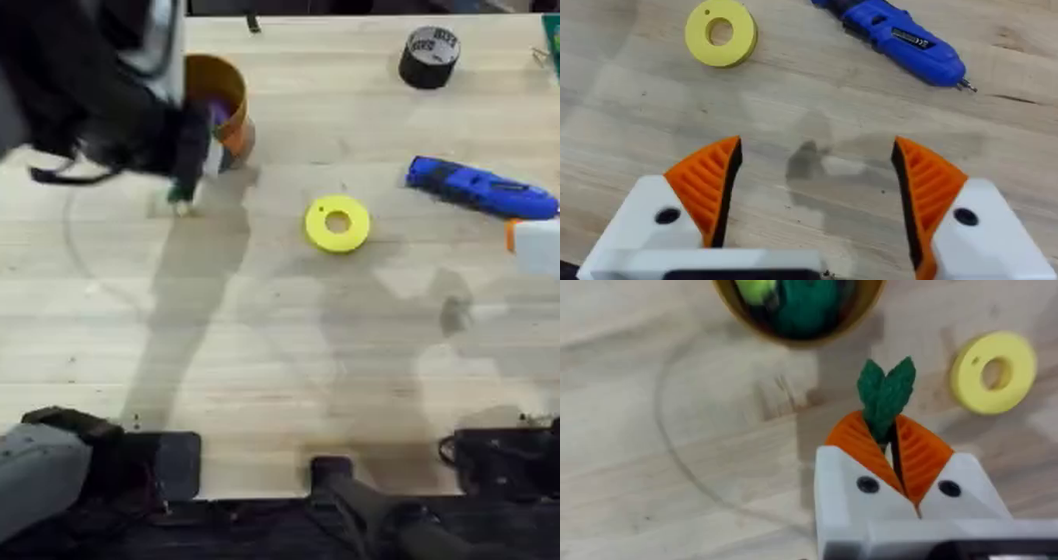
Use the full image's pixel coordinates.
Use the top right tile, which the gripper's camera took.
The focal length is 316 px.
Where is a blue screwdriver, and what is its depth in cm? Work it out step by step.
Location: (887, 32)
Edge pixels: (884, 53), (910, 14)
Span in the image = √((910 - 884)² + (53 - 14)²) = 47 px
Actual span ≈ 5.4 cm
Distance = focal length · actual span / span in the image = 316 · 5.4 / 47 = 36.3 cm
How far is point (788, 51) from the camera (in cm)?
41.2
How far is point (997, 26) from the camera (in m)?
0.395
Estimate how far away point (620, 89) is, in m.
0.426
